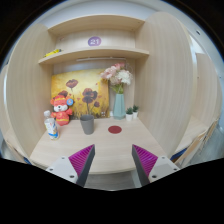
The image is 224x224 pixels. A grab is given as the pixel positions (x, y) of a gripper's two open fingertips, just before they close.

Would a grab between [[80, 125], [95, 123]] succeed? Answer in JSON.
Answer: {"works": true}

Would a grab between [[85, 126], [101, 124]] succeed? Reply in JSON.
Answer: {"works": false, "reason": "slips"}

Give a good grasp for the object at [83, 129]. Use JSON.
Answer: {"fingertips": [[80, 125], [95, 123]]}

